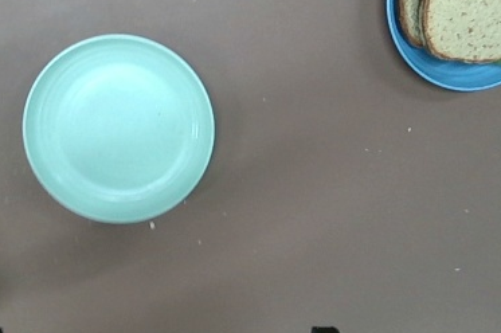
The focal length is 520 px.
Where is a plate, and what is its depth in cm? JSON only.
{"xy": [117, 112], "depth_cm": 55.7}
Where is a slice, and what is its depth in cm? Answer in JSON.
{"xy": [493, 2], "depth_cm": 51.4}
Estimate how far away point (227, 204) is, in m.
0.59
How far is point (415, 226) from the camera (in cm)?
61.9
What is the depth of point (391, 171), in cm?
60.4
